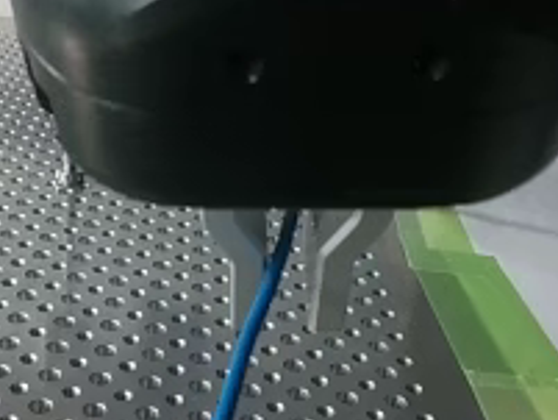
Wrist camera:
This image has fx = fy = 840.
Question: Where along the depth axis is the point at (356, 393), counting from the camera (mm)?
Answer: Roughly 342 millimetres

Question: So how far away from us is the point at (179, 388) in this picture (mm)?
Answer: Roughly 328 millimetres

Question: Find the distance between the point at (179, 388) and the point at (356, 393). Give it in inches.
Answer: Roughly 2.9 inches

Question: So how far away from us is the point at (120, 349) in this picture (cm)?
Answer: Roughly 34.7 centimetres

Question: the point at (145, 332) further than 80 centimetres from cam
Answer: No

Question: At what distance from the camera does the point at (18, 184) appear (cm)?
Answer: Roughly 48.5 centimetres

